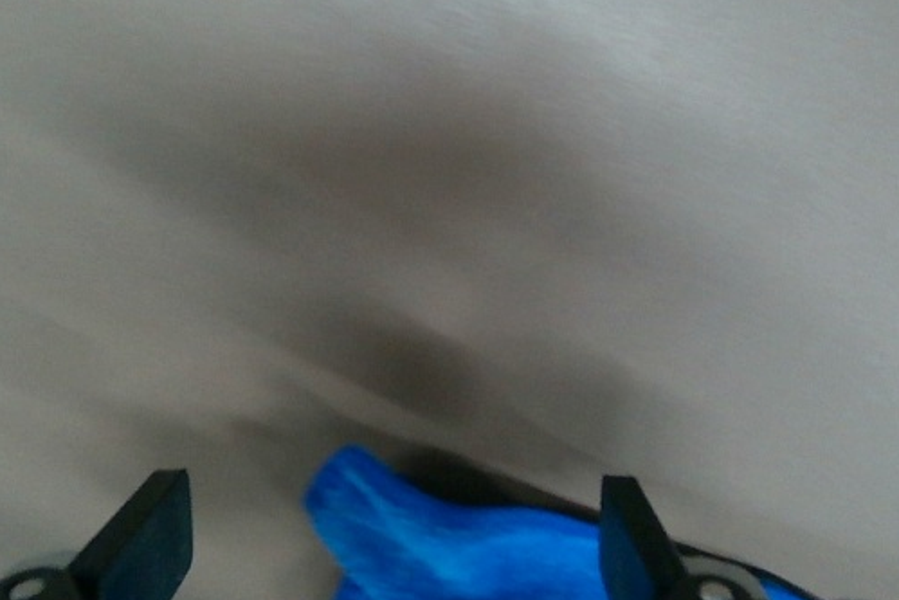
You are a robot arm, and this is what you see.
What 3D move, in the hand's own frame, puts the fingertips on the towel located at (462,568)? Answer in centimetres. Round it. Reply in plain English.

About 1 centimeter right, 2 centimeters down and 0 centimeters forward.

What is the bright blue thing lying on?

A greyish, pale surface

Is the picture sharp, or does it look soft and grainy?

Soft and grainy

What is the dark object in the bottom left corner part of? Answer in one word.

Gripper

